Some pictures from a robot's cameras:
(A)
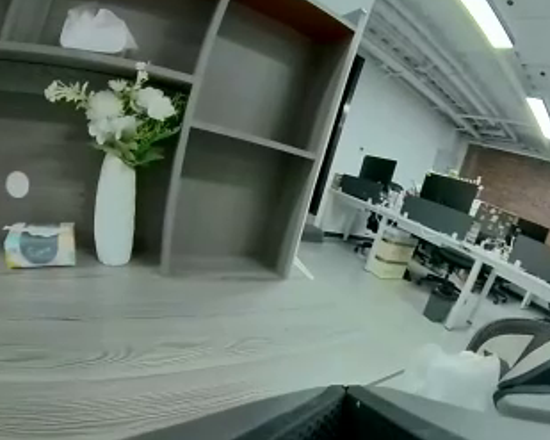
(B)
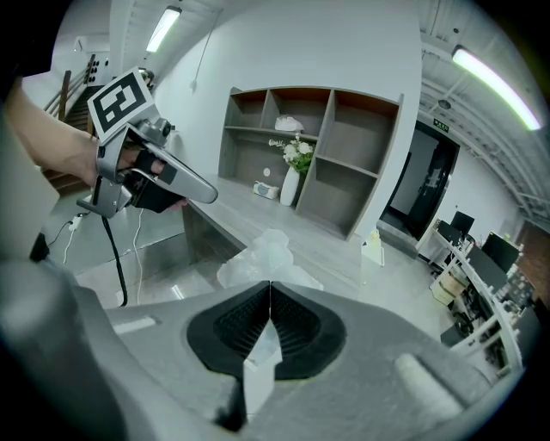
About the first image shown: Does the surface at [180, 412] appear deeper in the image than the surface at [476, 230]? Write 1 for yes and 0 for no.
0

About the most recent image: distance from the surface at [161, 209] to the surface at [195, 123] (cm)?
approximately 147.7 cm

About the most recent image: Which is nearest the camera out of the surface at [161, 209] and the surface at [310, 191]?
the surface at [161, 209]

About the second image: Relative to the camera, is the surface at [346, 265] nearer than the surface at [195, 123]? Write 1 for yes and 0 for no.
1

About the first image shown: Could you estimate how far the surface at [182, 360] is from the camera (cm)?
approximately 29.8 cm

